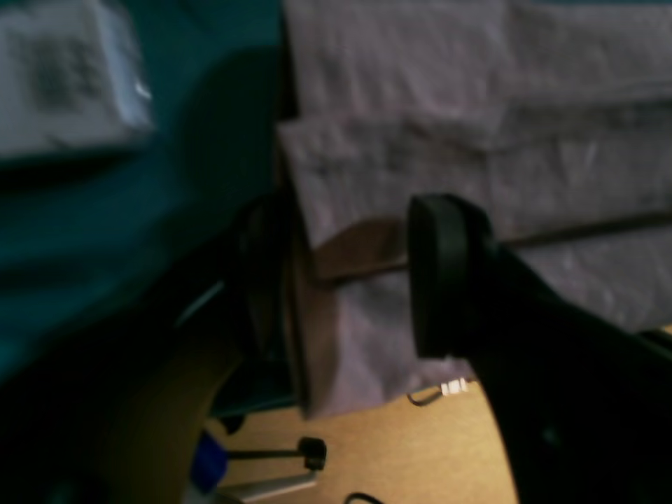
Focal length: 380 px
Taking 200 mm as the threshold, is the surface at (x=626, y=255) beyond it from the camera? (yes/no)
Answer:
no
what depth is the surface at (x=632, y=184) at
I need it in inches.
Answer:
It's about 5.0 in away.
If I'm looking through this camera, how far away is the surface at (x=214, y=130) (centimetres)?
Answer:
Roughly 13.8 cm from the viewpoint.
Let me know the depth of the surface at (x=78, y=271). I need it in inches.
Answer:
Looks like 5.8 in.
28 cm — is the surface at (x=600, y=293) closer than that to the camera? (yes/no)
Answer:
yes
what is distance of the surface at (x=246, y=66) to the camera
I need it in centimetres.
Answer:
The camera is 13.4 cm from the surface at (x=246, y=66).
